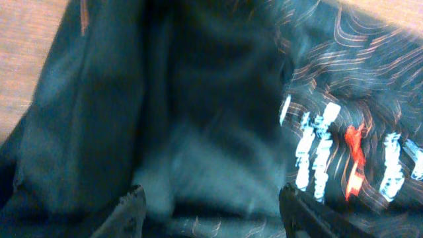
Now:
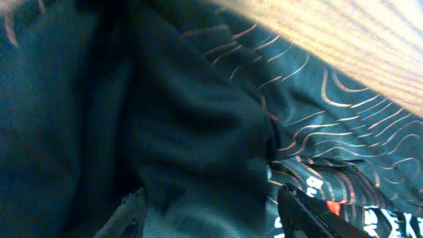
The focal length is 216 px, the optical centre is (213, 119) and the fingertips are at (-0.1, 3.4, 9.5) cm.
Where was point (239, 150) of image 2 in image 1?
[257, 72]
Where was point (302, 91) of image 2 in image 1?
[316, 27]
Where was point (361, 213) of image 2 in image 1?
[382, 142]
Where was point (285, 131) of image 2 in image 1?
[299, 59]
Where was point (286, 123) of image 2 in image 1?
[300, 53]
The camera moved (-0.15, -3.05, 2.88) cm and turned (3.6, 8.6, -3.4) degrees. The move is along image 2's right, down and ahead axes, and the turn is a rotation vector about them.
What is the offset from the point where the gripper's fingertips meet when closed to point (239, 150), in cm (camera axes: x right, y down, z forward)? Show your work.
Same point in image 1: (257, 72)
Lens distortion: small
With the camera's turn undone = (257, 72) rotated by (-3.6, -8.6, 3.4) degrees = (226, 88)
Disparity in y = 88 - 150 = -62 px
Pixels from centre = 88 - 119 = -31 px
Depth = (focal length · move down - pixels from centre · move ahead) / disparity = (216 · (-3.05) - (-31) · 2.88) / (-62) = (-658.8 - (-89.28)) / (-62) = -569.52 / (-62) = 9.2 cm
Right of the camera = (x - centre x) · depth / focal length = (239 - 213) · 9.2 / 216 = 1.1 cm
Down from the camera = (y - centre y) · depth / focal length = (150 - 119) · 9.2 / 216 = 1.3 cm
From the fingertips = (right, down, depth) - fingertips = (1.1, 1.3, 9.2) - (-0.1, 3.4, 9.5) = (1.2, -2.1, -0.3) cm
Between the fingers? no
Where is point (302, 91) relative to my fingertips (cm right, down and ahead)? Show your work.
Same point in image 1: (316, 27)
Lens distortion: small
With the camera's turn undone = (316, 27) rotated by (-3.6, -8.6, 3.4) degrees = (281, 52)
Disparity in y = 52 - 91 = -39 px
Pixels from centre = 52 - 119 = -67 px
Depth = (focal length · move down - pixels from centre · move ahead) / disparity = (216 · (-3.05) - (-67) · 2.88) / (-39) = (-658.8 - (-192.96)) / (-39) = -465.84 / (-39) = 11.9 cm
Right of the camera = (x - centre x) · depth / focal length = (302 - 213) · 11.9 / 216 = 4.9 cm
Down from the camera = (y - centre y) · depth / focal length = (91 - 119) · 11.9 / 216 = -1.5 cm
From the fingertips = (right, down, depth) - fingertips = (4.9, -1.5, 11.9) - (-0.1, 3.4, 9.5) = (5.0, -4.9, 2.4) cm
Between the fingers? no
